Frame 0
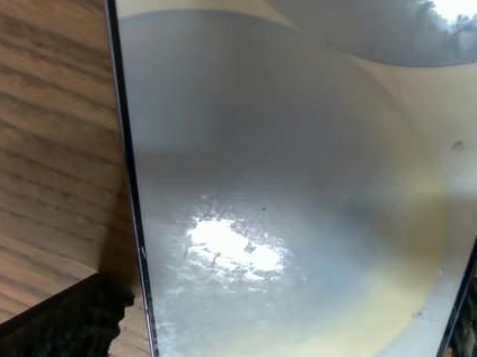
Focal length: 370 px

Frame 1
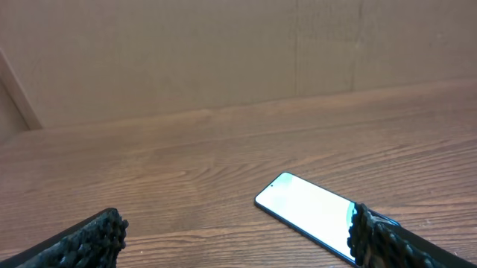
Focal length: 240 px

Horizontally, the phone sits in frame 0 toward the right.
